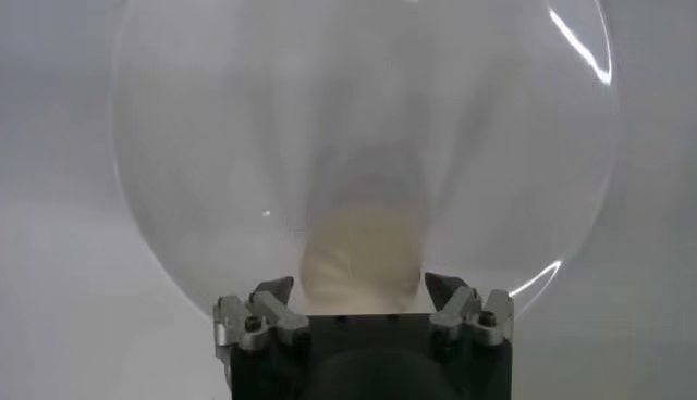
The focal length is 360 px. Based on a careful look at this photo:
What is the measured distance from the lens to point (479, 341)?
0.495 feet

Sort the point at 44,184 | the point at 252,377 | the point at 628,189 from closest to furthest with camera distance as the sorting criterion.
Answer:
the point at 252,377 → the point at 44,184 → the point at 628,189

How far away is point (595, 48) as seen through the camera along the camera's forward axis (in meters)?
0.231

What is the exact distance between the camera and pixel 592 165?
0.246 metres

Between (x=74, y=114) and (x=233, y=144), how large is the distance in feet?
0.329

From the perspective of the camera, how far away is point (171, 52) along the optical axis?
0.692ft

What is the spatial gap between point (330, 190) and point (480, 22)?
5.88 inches

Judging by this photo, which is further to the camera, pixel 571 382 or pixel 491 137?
pixel 571 382

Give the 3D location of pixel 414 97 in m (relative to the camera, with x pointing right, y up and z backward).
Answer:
(0.043, 0.073, -0.241)

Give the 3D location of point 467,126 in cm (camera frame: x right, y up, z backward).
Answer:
(8.1, 5.5, -24.8)

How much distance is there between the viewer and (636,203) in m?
0.274

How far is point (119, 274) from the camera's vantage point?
241mm

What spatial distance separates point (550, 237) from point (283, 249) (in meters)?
0.191

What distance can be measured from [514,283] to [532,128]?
112 mm

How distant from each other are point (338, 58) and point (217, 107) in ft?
0.274

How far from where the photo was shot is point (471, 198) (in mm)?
256

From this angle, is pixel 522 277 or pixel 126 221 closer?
pixel 126 221

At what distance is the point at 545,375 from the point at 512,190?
158 millimetres

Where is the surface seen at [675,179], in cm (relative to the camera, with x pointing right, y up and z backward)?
(25.0, 2.0, -27.3)

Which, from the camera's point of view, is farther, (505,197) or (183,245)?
(505,197)

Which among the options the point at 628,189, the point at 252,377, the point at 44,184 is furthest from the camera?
the point at 628,189

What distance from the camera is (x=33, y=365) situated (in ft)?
0.796

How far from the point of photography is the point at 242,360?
0.456 feet
